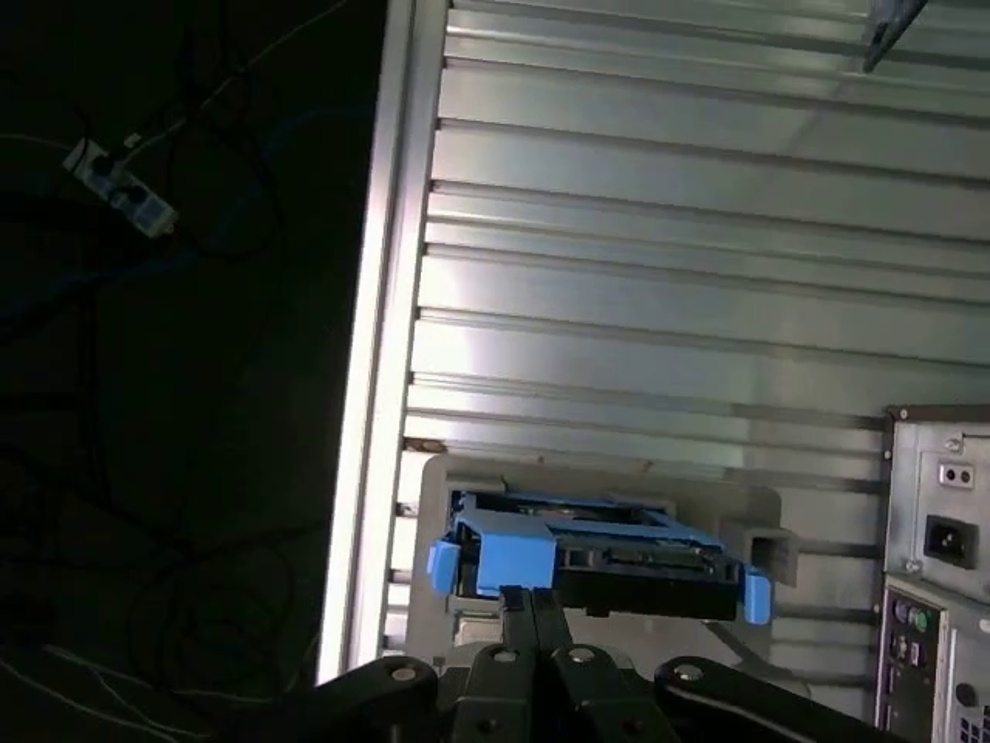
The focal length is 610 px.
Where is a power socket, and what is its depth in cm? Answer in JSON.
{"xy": [115, 186], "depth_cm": 117.3}
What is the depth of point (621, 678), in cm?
10.0
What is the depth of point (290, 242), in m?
1.206
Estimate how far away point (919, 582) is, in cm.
34.5
